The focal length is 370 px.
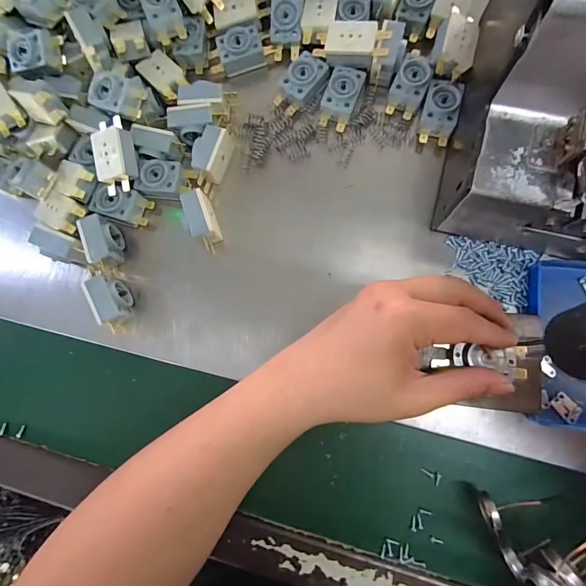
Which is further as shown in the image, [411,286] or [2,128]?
[2,128]

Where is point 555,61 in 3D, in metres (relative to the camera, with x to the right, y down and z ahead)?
(0.129, -0.114, 0.181)

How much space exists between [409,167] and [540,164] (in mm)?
112

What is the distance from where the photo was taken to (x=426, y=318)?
0.662 feet

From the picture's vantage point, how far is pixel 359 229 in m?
0.31

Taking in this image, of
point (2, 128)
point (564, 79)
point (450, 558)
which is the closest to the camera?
point (564, 79)

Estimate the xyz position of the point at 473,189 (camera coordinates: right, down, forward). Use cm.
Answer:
(10.2, -5.8, 21.0)

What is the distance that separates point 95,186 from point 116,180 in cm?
1.8

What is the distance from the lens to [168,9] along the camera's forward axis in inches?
11.56

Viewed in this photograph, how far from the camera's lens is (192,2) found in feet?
1.00

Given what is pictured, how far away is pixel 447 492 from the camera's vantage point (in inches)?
11.01

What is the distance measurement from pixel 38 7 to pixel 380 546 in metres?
0.50

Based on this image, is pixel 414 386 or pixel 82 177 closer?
pixel 414 386

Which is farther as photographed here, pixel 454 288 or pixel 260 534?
pixel 260 534

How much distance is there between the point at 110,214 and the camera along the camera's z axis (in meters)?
0.30

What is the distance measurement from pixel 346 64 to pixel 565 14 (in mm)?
171

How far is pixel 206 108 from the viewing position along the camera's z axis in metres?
0.30

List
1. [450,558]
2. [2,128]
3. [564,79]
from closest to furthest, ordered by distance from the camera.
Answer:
[564,79] → [450,558] → [2,128]

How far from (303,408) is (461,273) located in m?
0.16

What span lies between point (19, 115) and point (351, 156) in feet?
0.91

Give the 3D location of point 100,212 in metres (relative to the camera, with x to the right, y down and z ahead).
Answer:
(-0.154, -0.065, 0.297)

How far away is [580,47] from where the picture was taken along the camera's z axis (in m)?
0.17

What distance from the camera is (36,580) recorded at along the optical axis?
0.769 ft
